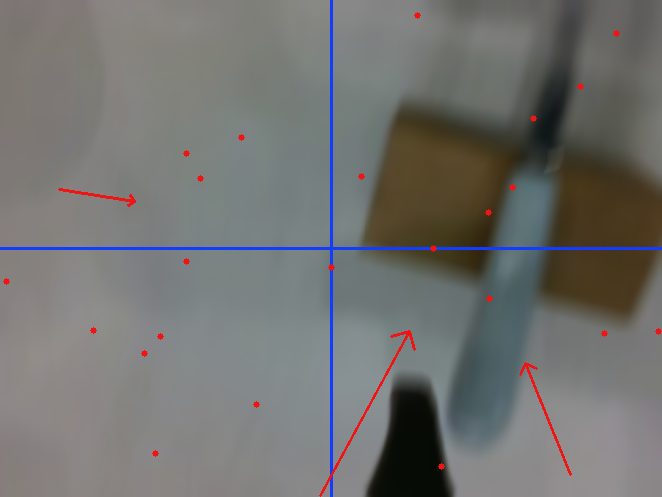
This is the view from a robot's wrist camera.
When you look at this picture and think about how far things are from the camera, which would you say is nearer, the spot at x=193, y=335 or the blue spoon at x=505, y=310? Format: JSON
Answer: {"result": "blue spoon at x=505, y=310"}
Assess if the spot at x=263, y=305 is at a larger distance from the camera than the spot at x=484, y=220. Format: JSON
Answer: {"result": true}
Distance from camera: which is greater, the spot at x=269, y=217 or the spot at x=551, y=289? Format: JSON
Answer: {"result": "spot at x=269, y=217"}
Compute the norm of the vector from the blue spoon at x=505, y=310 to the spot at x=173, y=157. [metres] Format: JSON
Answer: {"result_m": 0.109}
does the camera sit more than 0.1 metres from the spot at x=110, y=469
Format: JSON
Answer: {"result": true}
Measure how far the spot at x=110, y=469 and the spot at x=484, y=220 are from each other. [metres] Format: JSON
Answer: {"result_m": 0.166}
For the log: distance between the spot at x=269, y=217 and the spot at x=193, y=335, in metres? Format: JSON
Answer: {"result_m": 0.049}
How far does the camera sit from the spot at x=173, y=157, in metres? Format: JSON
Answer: {"result_m": 0.192}
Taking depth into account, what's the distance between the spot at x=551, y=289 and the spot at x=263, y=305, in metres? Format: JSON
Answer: {"result_m": 0.090}
